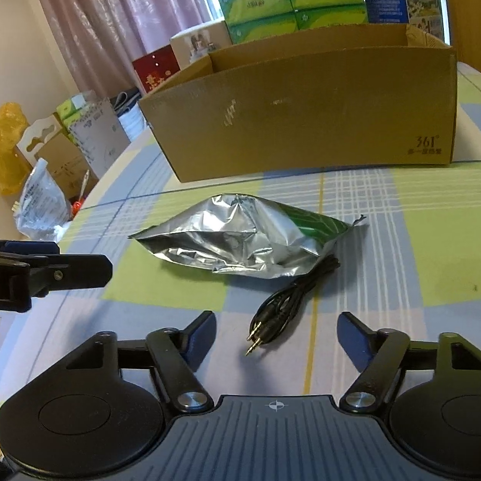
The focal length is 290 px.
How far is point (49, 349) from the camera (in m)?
0.222
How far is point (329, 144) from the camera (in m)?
0.271
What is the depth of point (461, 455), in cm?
3.4
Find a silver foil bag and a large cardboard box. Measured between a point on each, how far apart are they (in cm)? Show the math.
Silver foil bag: at (243, 234), depth ≈ 21.2 cm
Large cardboard box: at (343, 95), depth ≈ 22.6 cm
Offset across the image ≈ 15.3 cm
Depth offset = 22.6 - 21.2 = 1.4 cm
Distance = sqrt(offset across the image^2 + depth offset^2) = sqrt(15.3^2 + 1.4^2) = 15.4 cm
